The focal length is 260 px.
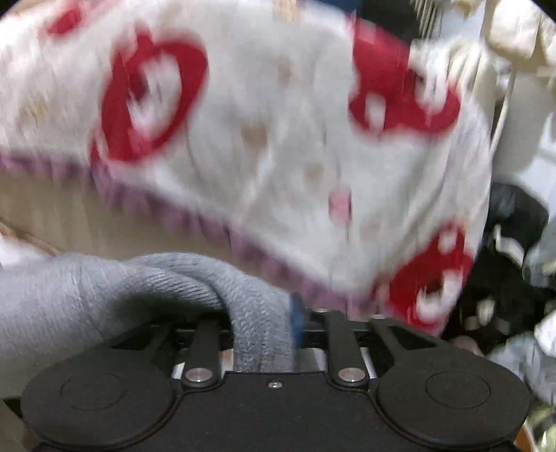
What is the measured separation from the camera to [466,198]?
35.4cm

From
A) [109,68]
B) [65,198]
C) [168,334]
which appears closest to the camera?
[168,334]

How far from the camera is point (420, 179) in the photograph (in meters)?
0.338

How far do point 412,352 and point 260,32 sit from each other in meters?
0.396

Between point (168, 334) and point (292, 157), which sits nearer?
point (168, 334)

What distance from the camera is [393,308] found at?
0.463 m

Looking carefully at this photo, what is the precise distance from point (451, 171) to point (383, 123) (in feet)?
0.481

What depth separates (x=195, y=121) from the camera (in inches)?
12.64

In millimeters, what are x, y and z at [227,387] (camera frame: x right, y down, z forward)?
(-11, 35, 55)

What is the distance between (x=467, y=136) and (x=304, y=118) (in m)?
0.279

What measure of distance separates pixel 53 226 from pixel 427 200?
71.0 cm

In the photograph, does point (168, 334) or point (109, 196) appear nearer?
point (168, 334)

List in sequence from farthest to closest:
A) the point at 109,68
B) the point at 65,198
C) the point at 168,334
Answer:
the point at 65,198, the point at 109,68, the point at 168,334

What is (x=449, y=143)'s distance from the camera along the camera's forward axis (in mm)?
314

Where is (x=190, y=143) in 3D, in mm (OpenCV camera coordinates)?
(-113, -140, 332)

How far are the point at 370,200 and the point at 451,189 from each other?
0.522 ft

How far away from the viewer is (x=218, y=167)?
13.68 inches

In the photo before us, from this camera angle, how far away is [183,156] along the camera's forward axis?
33.9cm

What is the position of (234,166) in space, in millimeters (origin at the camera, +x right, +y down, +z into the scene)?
(-52, -107, 347)

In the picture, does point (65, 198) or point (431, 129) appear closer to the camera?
point (431, 129)

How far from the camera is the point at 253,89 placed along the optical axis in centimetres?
30.8

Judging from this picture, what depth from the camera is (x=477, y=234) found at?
1.239ft

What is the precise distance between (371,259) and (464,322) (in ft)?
1.318
